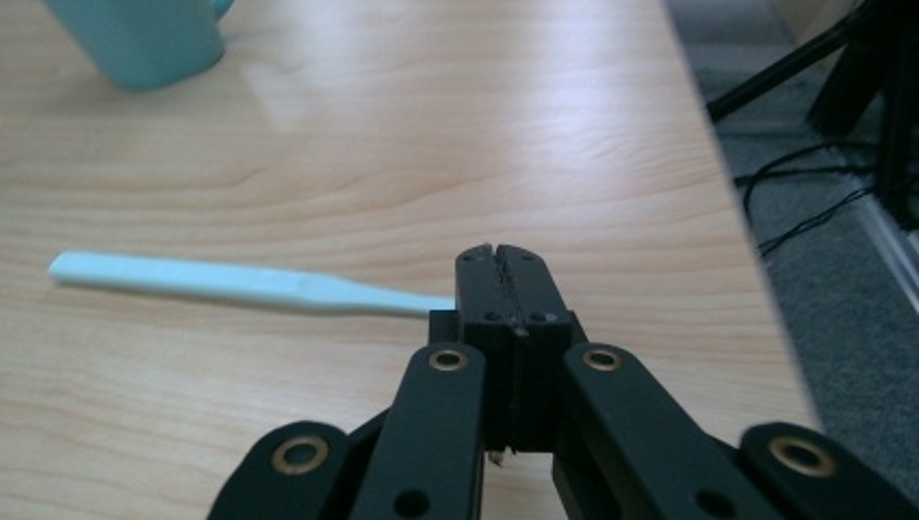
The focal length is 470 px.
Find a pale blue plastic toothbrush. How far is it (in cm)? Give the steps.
Position in the image: (243, 284)
Edges: (249, 306), (253, 267)
Size in the image = √((253 - 249)² + (306 - 267)²) = 39 px
Physical size ≈ 1.4 cm
Distance = focal length × physical size / size in the image = 470 × 1.4 / 39 = 16.9 cm
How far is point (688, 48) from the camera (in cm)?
155.2
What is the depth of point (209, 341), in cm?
15.5
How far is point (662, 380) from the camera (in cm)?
13.5
